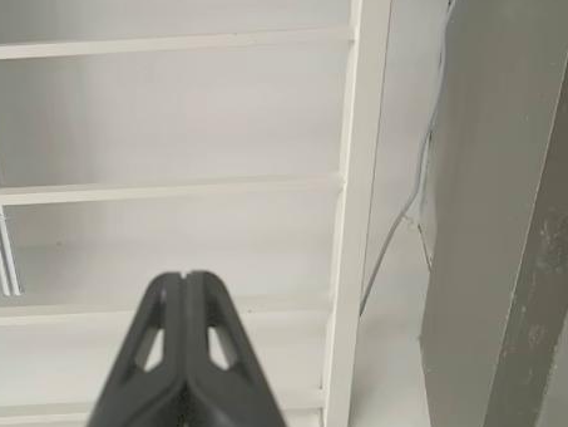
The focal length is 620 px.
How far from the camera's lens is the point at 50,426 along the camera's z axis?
980 mm

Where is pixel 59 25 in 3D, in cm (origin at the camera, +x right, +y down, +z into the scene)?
(-31.8, -27.0, 84.9)

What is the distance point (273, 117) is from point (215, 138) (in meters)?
0.097

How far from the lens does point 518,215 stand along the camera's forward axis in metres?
0.786

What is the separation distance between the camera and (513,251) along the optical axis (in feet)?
2.647

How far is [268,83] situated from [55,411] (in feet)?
2.033

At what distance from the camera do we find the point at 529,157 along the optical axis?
0.755 meters

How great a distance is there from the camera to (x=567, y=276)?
30.91 inches

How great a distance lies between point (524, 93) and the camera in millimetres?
723

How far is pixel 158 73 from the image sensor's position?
3.000ft

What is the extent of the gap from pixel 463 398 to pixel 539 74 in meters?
0.447

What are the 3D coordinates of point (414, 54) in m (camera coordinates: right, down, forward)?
(0.193, -0.241, 1.001)

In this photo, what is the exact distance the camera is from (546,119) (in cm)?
73.9

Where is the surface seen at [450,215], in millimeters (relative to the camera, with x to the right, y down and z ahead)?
(223, 3, 901)

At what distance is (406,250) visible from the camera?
3.669ft

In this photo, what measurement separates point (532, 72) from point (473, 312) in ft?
1.021
